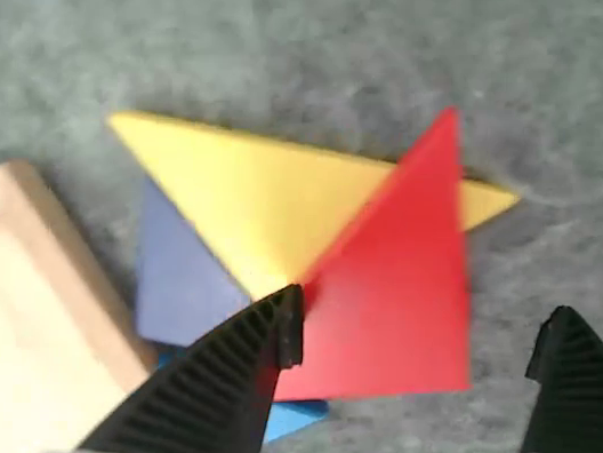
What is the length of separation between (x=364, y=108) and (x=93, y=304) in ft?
0.307

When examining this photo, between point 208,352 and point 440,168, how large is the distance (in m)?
0.066

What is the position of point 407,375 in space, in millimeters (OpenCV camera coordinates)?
(28, 39, 135)

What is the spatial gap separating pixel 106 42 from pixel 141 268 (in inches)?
2.38

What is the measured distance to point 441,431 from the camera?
0.153 meters

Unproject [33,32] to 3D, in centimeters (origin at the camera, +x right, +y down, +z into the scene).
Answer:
(-6.8, -5.0, 13.6)

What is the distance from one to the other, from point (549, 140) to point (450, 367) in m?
0.064

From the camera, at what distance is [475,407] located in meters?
0.149

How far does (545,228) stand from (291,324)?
0.071m

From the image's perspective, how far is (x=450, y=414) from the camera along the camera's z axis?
15.1 cm

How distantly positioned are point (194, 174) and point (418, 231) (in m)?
0.060

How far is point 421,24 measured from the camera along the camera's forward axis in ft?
0.402

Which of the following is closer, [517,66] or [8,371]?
[517,66]

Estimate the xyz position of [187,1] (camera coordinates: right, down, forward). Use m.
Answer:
(-0.028, -0.056, 0.129)

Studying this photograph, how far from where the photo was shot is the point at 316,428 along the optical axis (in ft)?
0.522

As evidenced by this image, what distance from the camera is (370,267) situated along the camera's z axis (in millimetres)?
126

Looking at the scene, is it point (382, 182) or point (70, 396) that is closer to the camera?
point (382, 182)

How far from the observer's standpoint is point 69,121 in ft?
0.467

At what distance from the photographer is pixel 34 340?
0.163 m

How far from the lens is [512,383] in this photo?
145 millimetres

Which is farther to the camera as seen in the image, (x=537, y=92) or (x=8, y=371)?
(x=8, y=371)
